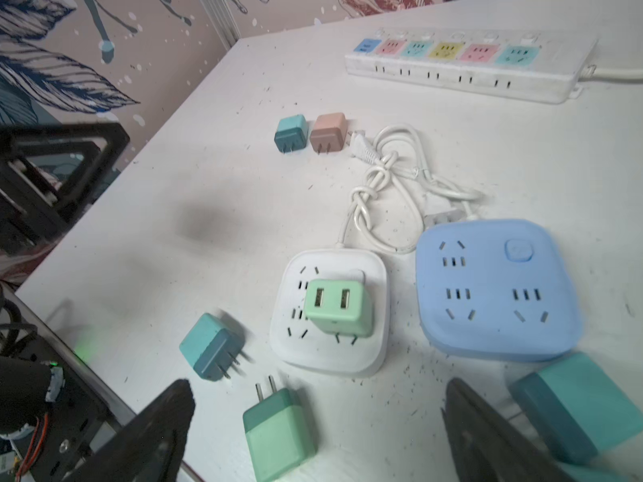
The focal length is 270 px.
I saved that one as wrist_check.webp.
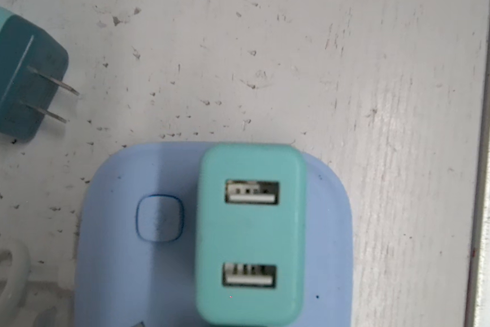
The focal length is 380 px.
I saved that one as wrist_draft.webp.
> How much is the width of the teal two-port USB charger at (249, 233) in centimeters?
2.7 centimeters
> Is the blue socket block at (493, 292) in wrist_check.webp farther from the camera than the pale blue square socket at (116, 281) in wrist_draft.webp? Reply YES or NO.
YES
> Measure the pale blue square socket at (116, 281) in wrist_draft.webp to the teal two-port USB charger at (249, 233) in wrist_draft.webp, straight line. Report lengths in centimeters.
6.3 centimeters
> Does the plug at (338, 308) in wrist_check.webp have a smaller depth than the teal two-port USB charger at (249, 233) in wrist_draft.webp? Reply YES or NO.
NO
